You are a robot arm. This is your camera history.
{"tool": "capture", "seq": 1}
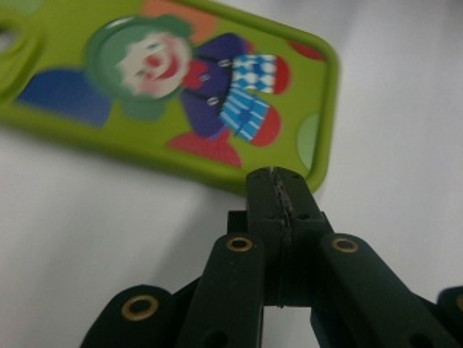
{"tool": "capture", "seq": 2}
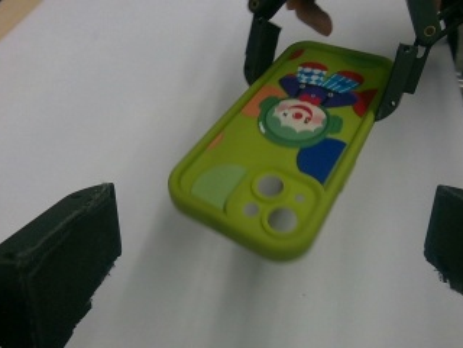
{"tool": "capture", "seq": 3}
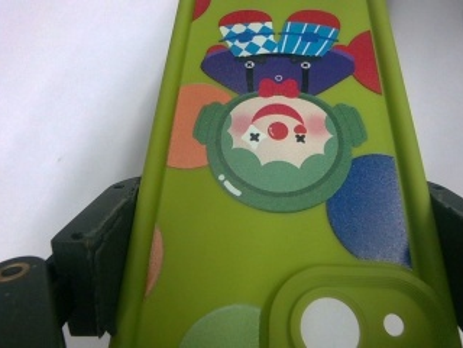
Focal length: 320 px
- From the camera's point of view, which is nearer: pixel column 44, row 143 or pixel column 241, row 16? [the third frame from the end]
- Pixel column 44, row 143.
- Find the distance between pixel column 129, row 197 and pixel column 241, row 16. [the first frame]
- 3.6 in.
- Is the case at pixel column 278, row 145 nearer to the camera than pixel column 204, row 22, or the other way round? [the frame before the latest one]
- The case at pixel column 278, row 145.
